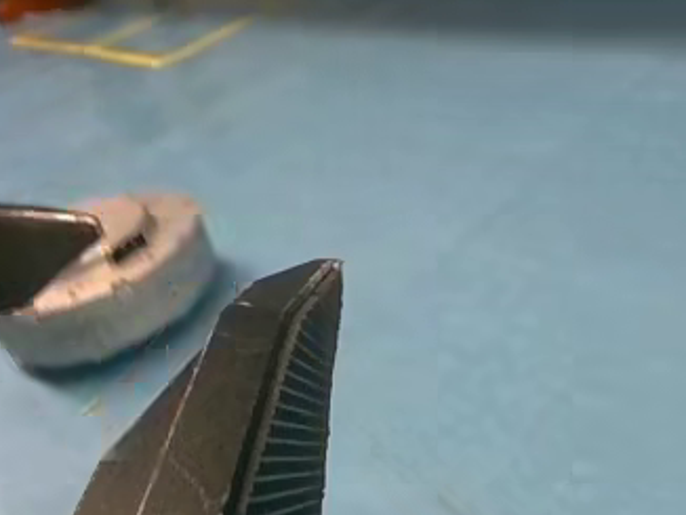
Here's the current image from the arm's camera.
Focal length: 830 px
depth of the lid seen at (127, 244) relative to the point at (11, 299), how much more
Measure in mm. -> My estimate is 141 mm.
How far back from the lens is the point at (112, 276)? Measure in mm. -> The camera is 350 mm from the point at (112, 276).
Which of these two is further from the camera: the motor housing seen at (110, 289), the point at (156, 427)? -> The motor housing seen at (110, 289) is deeper.
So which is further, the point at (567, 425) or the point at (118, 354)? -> The point at (118, 354) is the farther one.
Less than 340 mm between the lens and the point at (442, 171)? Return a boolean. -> False
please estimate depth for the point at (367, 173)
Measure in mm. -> About 457 mm.
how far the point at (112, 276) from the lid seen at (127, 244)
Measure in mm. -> Around 19 mm, point to point.
